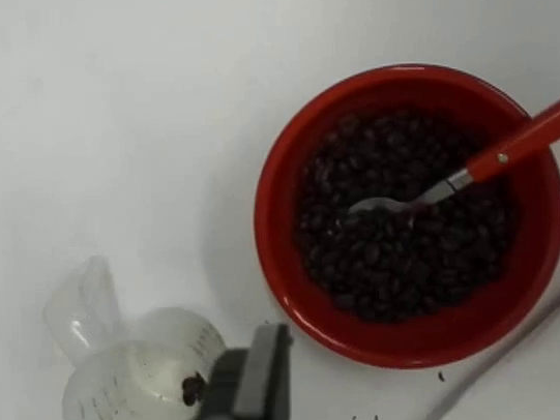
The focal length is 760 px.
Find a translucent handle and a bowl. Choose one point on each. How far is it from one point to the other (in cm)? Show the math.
Translucent handle: at (85, 324), depth: about 47.5 cm
Bowl: at (435, 339), depth: about 42.6 cm
Offset across the image: about 21.3 cm
Depth offset = 47.5 - 42.6 = 4.9 cm
Distance = sqrt(offset across the image^2 + depth offset^2) = sqrt(21.3^2 + 4.9^2) = 21.9 cm
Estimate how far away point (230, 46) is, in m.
0.431
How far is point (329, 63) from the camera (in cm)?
43.2
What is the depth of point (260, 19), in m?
0.427
